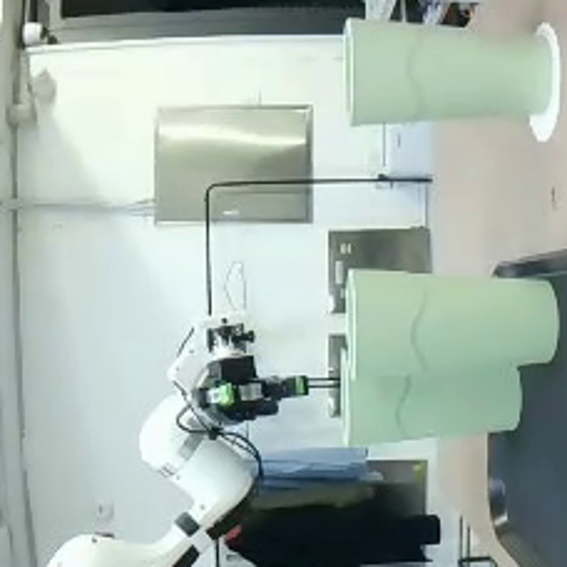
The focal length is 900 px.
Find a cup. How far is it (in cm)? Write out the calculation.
Position in the image: (411, 319)
Endpoints: (452, 277), (452, 369)
Apparent span = 369 - 277 = 92 px
Real span ≈ 6.9 cm
Distance = focal length * real span / apparent span = 900 * 6.9 / 92 = 67.5 cm
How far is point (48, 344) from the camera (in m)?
4.37
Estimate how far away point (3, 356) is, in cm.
419.9
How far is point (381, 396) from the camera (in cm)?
77.1
